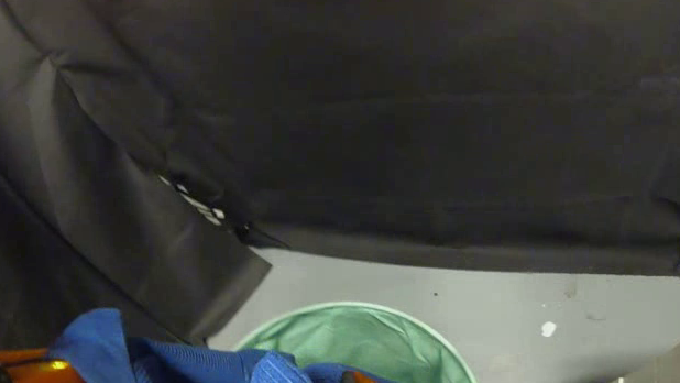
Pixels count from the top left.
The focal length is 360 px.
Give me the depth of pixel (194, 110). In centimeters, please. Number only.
79.0

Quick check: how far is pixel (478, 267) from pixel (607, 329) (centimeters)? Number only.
51.2

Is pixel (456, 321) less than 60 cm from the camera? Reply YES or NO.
NO

